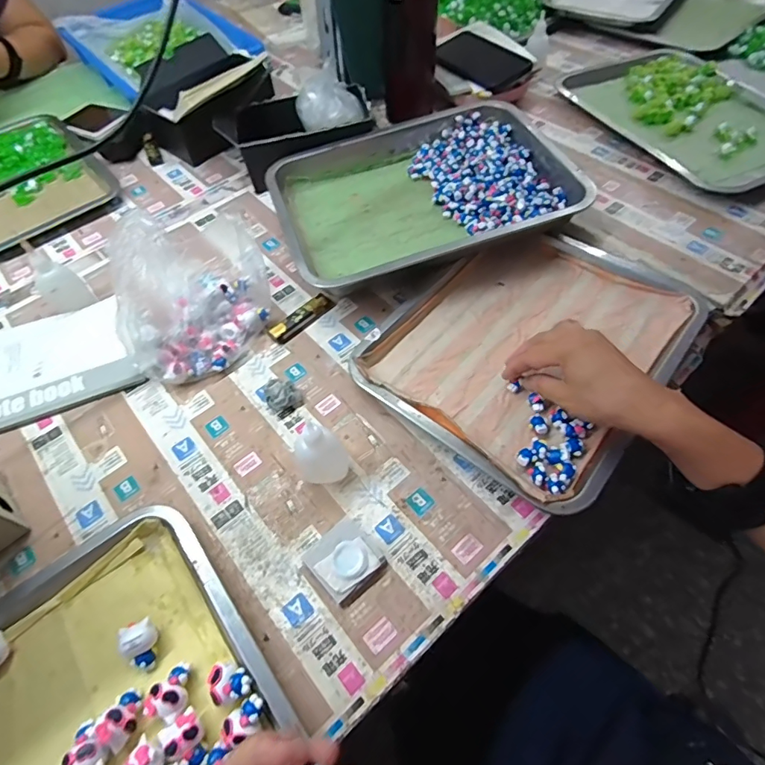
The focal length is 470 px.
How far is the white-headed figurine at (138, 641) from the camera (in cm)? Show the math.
Edges: (144, 617), (144, 672)
Physical span ~ 4.0 cm
Span in the image = 672 - 617 = 55 px
Distance = focal length * physical span / span in the image = 470 * 4.0 / 55 = 34.2 cm
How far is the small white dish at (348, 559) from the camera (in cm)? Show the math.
Edges: (350, 540), (350, 579)
Physical span ~ 3.1 cm
Span in the image = 579 - 540 = 39 px
Distance = focal length * physical span / span in the image = 470 * 3.1 / 39 = 37.4 cm
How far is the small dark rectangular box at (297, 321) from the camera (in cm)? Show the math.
Edges: (272, 339), (329, 298)
Physical span ~ 7.9 cm
Span in the image = sqrt((329 - 272)**2 + (339 - 298)**2) = 70 px
Distance = focal length * physical span / span in the image = 470 * 7.9 / 70 = 53.0 cm
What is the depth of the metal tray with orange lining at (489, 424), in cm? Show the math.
Edges: (367, 337), (605, 484)
Physical span ~ 28.8 cm
Span in the image = sqrt((605 - 367)**2 + (484 - 337)**2) = 280 px
Distance = focal length * physical span / span in the image = 470 * 28.8 / 280 = 48.3 cm
